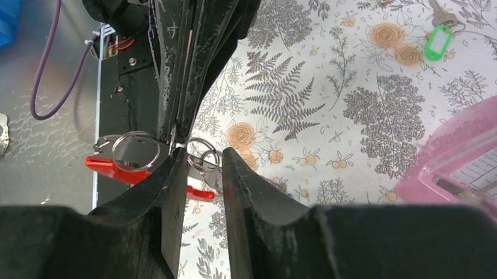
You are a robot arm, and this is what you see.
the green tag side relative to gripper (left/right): Right
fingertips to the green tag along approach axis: 23.5 cm
